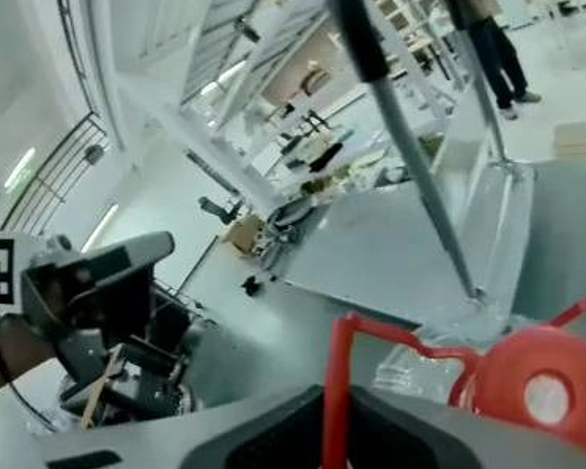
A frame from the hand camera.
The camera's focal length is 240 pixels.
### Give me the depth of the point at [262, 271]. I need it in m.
approximately 2.25m

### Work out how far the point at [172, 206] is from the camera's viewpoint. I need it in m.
approximately 5.75m

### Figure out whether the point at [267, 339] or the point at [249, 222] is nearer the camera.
the point at [267, 339]

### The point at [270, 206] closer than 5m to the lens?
yep

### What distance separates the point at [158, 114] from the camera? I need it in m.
approximately 2.28m

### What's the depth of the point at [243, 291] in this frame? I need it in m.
approximately 2.28m

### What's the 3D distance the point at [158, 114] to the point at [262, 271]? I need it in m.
approximately 1.93m

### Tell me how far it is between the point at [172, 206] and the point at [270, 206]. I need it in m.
approximately 4.10m

